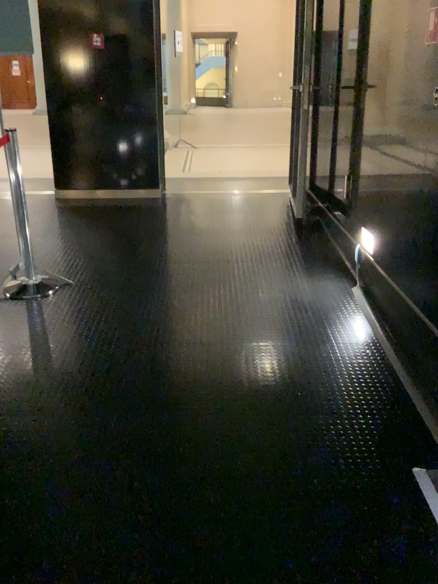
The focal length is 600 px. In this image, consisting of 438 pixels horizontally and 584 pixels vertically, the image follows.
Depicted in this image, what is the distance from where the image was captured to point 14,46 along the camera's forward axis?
11.0ft

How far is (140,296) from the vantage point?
12.3ft

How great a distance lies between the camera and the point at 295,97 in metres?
4.72

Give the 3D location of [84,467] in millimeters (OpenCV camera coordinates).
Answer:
(-504, 660, 2259)

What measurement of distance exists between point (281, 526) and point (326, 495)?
21 centimetres

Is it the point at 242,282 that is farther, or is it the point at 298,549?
the point at 242,282

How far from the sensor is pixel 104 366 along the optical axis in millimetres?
2940

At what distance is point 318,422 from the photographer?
8.30 feet

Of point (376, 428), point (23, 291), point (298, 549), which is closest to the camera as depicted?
point (298, 549)

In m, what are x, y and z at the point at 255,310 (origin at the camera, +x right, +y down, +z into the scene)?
(0.22, 0.11, 3.54)

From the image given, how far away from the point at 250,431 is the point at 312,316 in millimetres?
1132

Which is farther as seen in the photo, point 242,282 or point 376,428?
point 242,282

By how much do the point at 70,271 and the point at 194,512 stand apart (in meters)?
2.48

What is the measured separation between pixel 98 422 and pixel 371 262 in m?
1.89

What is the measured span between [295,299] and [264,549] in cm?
196

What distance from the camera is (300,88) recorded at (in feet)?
15.3

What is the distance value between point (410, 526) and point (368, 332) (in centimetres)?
138

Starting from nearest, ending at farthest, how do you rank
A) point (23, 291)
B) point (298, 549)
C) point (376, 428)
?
point (298, 549) → point (376, 428) → point (23, 291)

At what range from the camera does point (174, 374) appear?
9.36 feet

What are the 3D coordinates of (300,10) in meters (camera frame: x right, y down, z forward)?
(0.62, -2.15, 4.50)

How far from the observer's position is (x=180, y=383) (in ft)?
9.14

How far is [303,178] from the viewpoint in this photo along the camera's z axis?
191 inches
